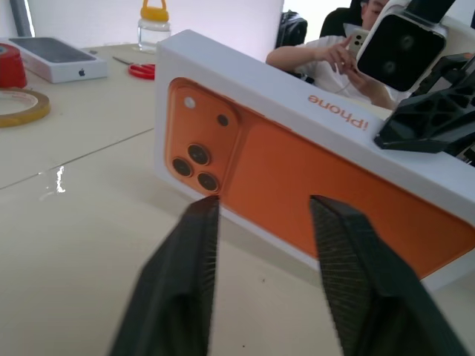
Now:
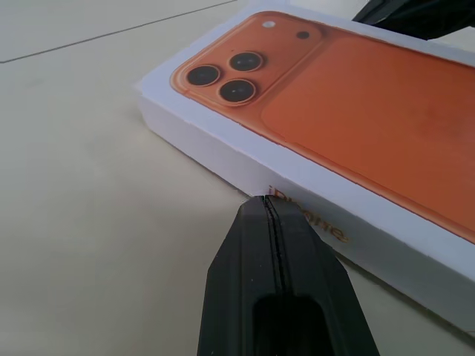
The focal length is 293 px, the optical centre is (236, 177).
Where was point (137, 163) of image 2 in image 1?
[177, 211]
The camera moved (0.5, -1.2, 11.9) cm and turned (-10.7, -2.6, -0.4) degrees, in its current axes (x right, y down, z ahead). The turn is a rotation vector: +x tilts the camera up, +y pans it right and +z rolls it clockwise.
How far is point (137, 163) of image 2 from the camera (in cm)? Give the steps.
Same point in image 1: (177, 211)
Lens distortion: small
Without the rotation = (177, 211) rotated by (10.7, 2.6, 0.4) degrees = (191, 156)
Parallax in x = 191 - 137 = 54 px
Pixels from centre = 191 - 236 = -45 px
Depth = (focal length * move right - pixels from centre * move ahead) / parallax = (293 * 0.5 - (-45) * 11.9) / 54 = (146.5 - (-535.5)) / 54 = 682 / 54 = 12.6 cm
